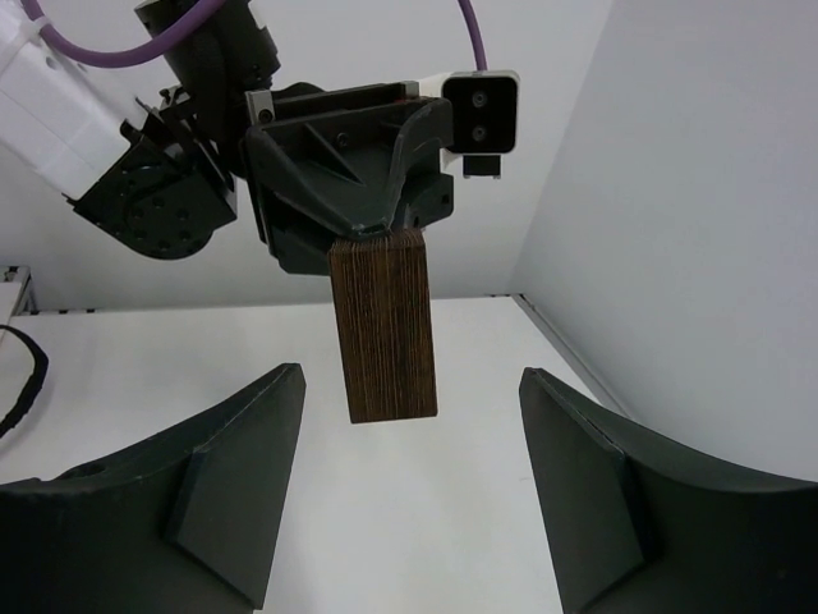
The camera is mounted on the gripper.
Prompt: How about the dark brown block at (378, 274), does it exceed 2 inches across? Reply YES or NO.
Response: NO

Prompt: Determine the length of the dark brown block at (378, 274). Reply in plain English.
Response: I'd guess 2.4 inches.

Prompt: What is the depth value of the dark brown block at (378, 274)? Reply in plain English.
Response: Its depth is about 6.0 inches.

